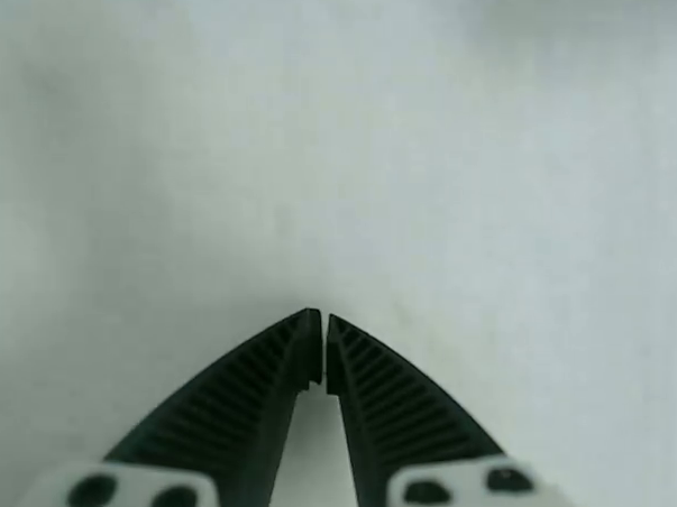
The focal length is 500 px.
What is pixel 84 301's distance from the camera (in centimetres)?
13.6

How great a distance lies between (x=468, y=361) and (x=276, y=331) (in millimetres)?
49

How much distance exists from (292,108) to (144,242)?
0.05 metres

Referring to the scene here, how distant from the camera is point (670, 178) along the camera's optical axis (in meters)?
0.12

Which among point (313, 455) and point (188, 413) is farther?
point (313, 455)

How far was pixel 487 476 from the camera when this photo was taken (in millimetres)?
78

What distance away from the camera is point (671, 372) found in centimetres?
12.2

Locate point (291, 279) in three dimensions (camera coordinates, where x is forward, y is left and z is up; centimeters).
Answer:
(13.1, 1.2, -0.7)

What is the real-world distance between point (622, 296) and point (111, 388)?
13.2 cm

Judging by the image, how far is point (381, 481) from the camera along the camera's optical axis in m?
0.08

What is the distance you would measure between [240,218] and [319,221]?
21mm

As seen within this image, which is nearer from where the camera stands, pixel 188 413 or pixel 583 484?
pixel 188 413

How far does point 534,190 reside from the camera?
12.6 cm

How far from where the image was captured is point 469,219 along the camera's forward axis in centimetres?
12.8

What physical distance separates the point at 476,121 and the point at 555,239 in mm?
36

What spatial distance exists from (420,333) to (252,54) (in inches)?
3.33

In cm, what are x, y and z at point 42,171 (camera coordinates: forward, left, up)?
(13.7, 7.9, 2.2)

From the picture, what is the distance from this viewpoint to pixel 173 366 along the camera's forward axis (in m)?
0.13

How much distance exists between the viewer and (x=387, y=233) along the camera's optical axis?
0.424ft

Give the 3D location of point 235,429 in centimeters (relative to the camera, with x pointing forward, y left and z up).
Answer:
(9.0, 1.8, -3.1)

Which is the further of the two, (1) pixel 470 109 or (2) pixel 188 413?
(1) pixel 470 109
